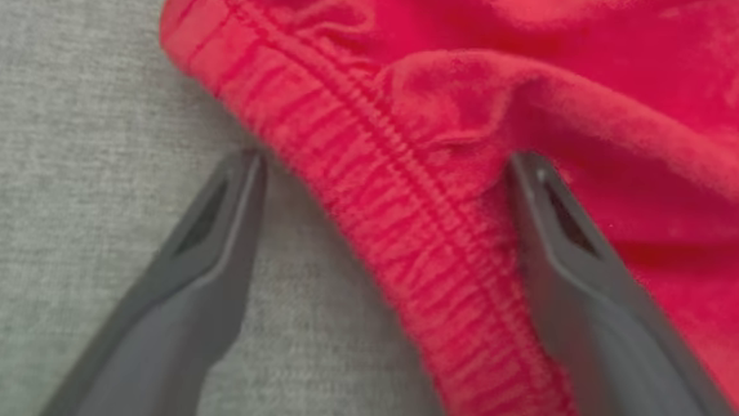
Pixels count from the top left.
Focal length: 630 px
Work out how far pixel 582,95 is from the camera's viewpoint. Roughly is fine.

10 centimetres from the camera.

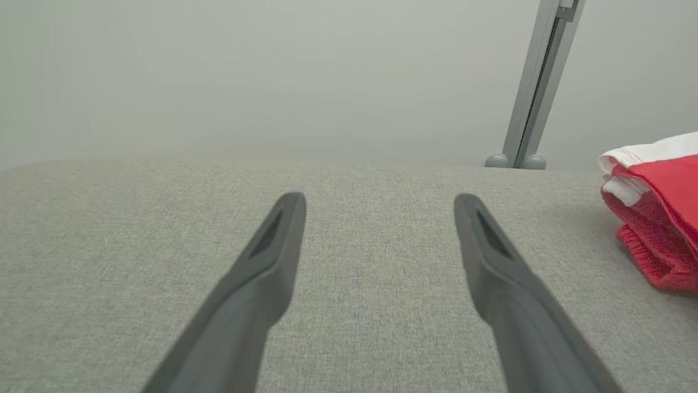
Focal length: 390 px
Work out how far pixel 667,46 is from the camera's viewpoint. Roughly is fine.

55 centimetres from the camera.

